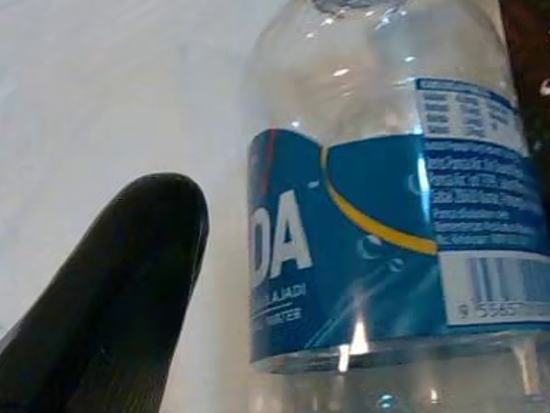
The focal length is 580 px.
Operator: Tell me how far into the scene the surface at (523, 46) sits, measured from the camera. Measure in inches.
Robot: 4.9 in.
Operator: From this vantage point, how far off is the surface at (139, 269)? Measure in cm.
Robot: 7.7 cm.
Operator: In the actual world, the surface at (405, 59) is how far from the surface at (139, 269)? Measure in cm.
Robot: 6.3 cm.
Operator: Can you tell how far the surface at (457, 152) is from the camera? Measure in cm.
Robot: 9.6 cm.
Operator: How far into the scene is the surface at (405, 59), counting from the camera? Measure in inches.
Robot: 4.2 in.
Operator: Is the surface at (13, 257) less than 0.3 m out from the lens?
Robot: Yes.
